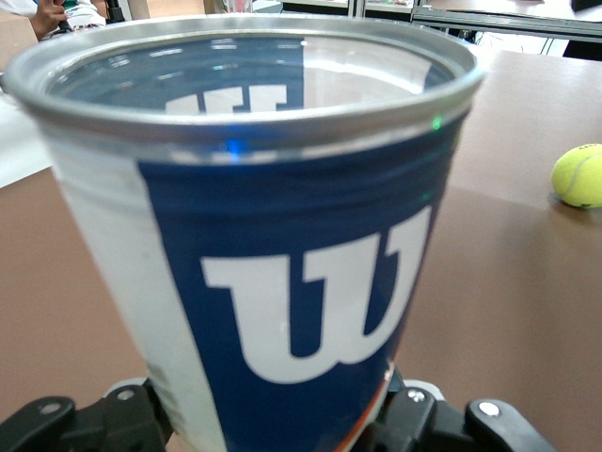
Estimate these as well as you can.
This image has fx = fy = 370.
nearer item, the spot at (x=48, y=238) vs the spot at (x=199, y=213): the spot at (x=199, y=213)
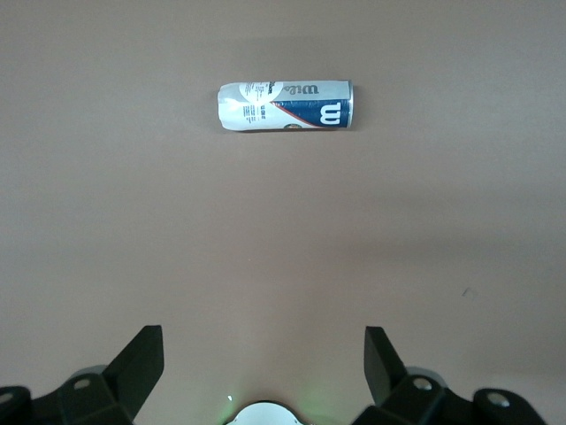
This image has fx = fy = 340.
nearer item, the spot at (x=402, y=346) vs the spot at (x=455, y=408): the spot at (x=455, y=408)
